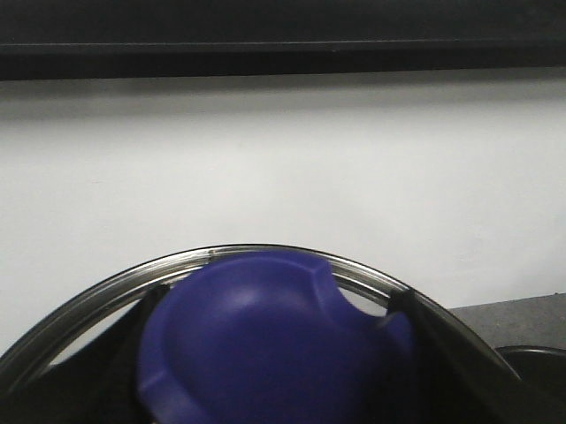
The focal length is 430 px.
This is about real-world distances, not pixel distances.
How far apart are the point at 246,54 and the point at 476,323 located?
42.2 centimetres

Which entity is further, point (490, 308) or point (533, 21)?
point (490, 308)

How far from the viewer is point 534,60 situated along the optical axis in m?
0.344

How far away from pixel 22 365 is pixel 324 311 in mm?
96

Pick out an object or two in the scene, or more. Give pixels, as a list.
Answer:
- glass lid (78, 343)

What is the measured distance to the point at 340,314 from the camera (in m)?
0.107

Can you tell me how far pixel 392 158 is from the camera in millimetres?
430

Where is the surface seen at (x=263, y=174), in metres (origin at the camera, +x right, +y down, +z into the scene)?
(-0.019, -0.019, 0.408)

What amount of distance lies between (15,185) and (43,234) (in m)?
0.051

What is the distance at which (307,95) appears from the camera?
38.5cm

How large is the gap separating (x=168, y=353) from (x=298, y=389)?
31 mm

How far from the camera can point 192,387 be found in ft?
0.292

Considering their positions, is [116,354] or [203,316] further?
[203,316]

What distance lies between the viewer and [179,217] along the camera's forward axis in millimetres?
409

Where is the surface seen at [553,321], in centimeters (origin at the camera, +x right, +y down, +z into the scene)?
(32.3, 15.2, 52.8)

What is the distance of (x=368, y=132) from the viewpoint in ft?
1.353

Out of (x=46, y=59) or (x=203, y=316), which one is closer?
(x=203, y=316)

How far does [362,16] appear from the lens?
0.312m
